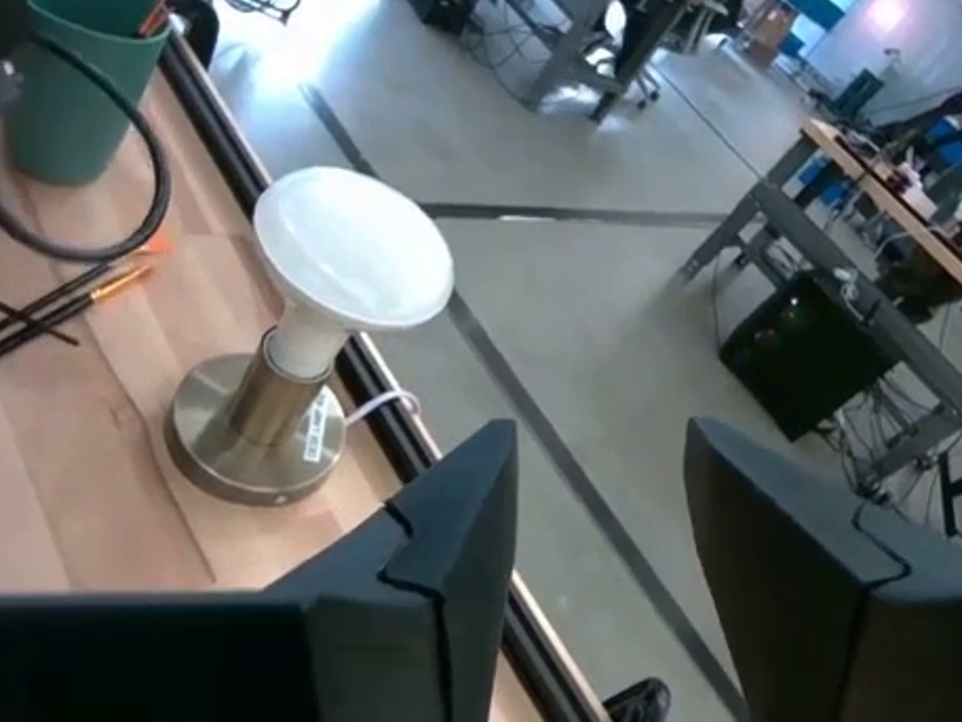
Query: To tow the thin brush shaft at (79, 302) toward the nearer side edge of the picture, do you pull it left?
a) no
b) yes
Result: b
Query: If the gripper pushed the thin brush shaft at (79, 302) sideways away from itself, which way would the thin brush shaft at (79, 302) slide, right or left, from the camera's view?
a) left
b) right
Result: a
